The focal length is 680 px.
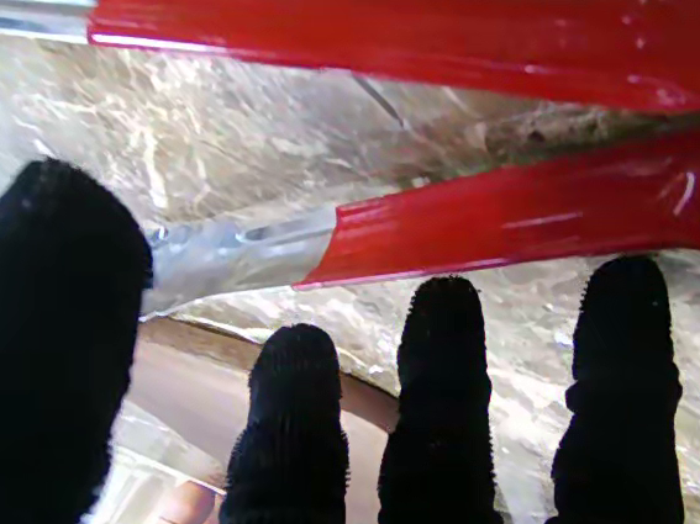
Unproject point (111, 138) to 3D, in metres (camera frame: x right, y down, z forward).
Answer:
(-0.068, -0.035, 0.202)

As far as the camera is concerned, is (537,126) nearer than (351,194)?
Yes

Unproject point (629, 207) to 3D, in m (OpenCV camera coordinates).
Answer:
(0.047, -0.009, 0.112)

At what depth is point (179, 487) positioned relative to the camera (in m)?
0.872

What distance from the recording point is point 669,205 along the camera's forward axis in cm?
10.7

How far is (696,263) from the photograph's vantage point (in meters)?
0.128

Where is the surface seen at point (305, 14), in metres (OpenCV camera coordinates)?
(-0.007, -0.041, 0.113)

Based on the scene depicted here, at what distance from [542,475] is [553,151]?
164mm

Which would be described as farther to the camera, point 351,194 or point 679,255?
point 351,194

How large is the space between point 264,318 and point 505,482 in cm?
11.9

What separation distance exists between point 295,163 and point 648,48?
0.306 feet

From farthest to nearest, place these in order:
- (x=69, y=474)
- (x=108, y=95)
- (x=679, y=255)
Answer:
1. (x=108, y=95)
2. (x=679, y=255)
3. (x=69, y=474)

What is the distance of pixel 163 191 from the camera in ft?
0.701

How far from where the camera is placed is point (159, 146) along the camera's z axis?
19.2 cm

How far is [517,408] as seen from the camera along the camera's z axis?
21.3 cm

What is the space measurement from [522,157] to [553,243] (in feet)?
0.059

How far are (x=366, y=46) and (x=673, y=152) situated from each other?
52 mm

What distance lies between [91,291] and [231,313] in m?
0.201

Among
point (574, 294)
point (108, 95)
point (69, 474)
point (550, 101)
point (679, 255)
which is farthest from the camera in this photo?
point (108, 95)

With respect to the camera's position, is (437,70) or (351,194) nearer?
(437,70)

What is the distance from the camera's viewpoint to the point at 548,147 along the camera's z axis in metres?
0.123

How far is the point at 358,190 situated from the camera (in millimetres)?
162

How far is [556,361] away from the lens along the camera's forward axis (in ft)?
0.591
